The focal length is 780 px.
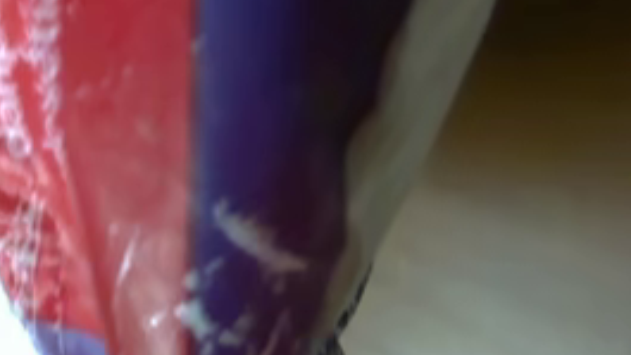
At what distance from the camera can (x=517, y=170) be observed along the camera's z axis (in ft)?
0.625

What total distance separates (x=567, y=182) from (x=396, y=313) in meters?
0.055

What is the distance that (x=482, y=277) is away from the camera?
0.198m

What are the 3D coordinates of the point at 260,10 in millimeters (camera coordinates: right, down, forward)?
(-5, -14, 63)

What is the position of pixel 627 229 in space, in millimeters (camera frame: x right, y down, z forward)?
(66, 11, 181)

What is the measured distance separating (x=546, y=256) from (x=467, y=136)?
33 mm

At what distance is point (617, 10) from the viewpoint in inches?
6.95

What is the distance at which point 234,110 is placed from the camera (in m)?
0.062

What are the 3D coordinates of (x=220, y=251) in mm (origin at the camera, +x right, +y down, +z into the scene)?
(-8, 6, 61)

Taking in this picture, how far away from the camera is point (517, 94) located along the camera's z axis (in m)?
0.188

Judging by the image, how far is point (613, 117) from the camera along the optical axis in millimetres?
180

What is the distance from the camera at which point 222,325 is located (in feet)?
0.199

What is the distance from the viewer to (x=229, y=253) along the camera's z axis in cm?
6.1

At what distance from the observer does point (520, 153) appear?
0.190 meters
